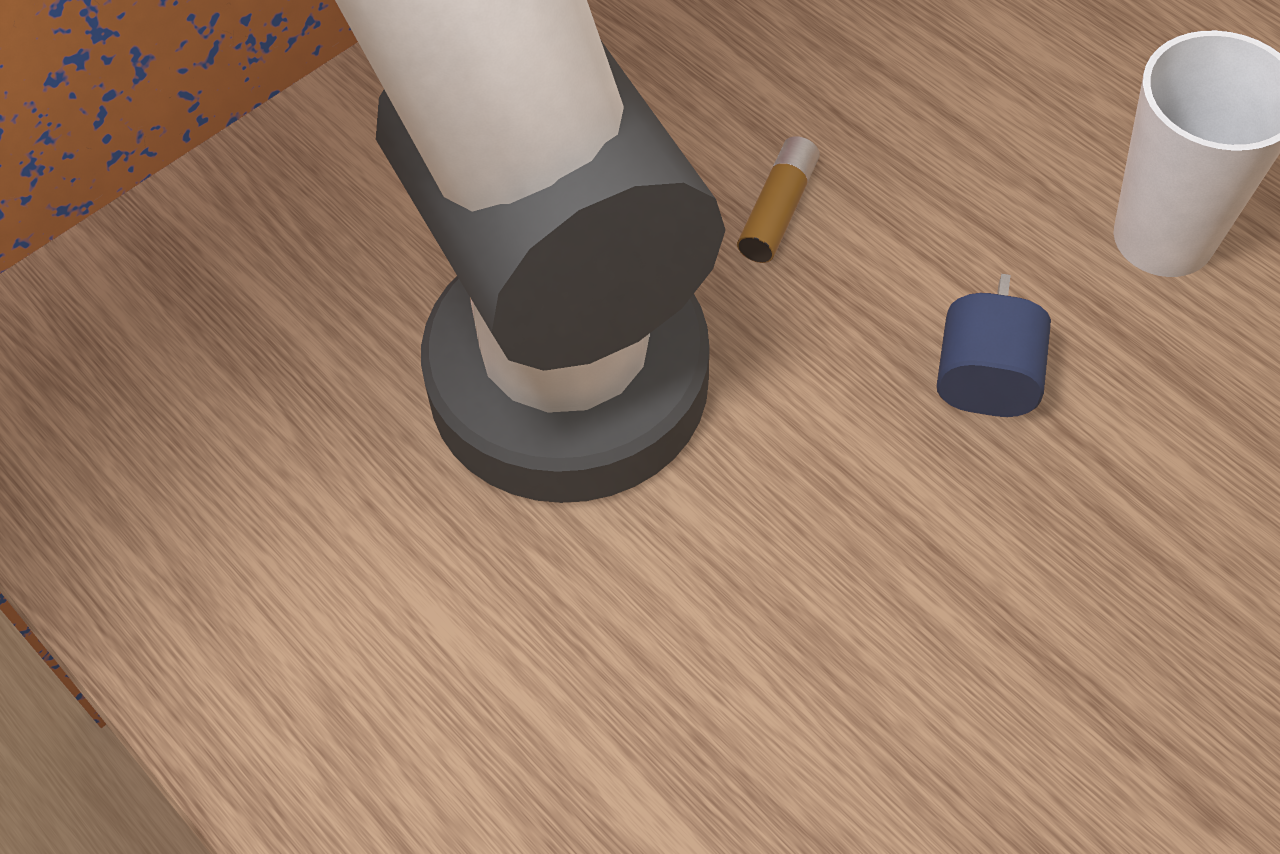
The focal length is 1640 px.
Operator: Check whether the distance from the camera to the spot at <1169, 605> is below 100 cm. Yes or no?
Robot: Yes
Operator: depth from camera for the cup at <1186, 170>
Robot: Looks like 68.5 cm.
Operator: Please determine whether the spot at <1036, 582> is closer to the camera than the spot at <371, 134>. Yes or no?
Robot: Yes
